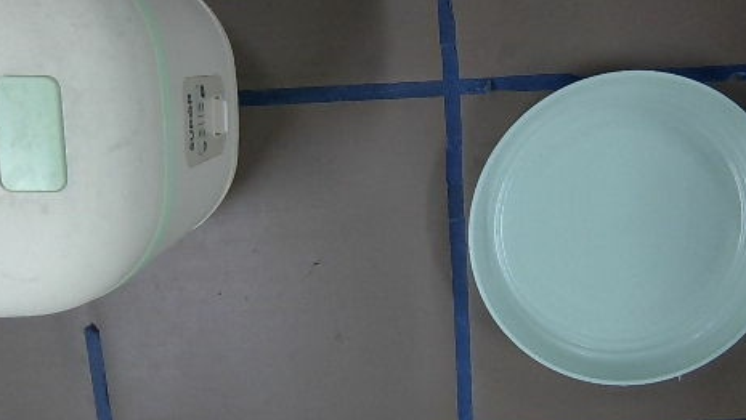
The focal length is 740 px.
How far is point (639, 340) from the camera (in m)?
0.496
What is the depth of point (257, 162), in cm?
47.9
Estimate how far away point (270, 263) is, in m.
0.492
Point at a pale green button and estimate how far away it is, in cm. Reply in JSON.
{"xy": [26, 100], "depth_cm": 28.5}
